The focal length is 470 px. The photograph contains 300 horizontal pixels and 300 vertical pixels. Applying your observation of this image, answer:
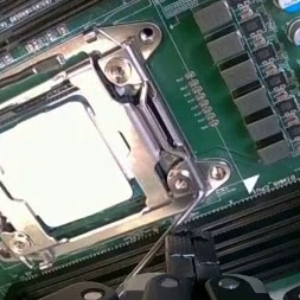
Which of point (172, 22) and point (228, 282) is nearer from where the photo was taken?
point (228, 282)

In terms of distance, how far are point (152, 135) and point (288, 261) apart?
0.244 feet

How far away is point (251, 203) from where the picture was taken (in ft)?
0.564

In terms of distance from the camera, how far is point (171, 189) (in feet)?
0.546

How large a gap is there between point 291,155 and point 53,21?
92mm

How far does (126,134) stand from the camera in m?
0.155

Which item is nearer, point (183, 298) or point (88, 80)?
point (183, 298)

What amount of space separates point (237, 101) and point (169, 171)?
36mm

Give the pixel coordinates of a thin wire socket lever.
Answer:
(151, 249)

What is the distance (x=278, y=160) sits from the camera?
15.8 cm

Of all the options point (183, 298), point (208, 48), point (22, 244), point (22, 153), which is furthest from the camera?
point (22, 244)

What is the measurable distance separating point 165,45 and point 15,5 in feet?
0.159

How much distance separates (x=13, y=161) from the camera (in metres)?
0.164

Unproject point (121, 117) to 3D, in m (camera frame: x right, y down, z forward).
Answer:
(-0.009, -0.011, 0.152)

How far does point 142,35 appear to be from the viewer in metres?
0.146

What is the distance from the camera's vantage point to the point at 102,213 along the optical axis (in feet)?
0.571

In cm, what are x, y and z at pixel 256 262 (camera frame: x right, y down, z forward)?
(4.1, 4.3, 18.2)

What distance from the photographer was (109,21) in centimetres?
14.4

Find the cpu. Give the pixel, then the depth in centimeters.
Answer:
(64, 161), 16.2 centimeters
